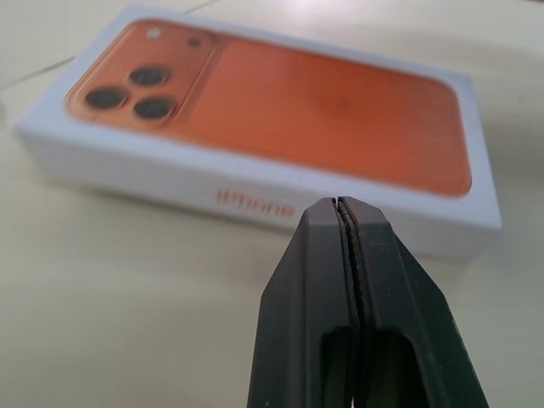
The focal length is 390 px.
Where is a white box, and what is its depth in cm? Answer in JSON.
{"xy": [224, 182], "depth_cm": 13.8}
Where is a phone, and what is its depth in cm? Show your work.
Location: (175, 82)
Edges: (93, 65), (464, 141)
Apparent span = sqrt((464 - 93)^2 + (141 - 65)^2) = 379 px
Physical span ≈ 16.6 cm
Depth = focal length * physical span / apparent span = 390 * 16.6 / 379 = 17.1 cm
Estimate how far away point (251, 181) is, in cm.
13.6
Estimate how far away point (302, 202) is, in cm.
13.9
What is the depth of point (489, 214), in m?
0.143
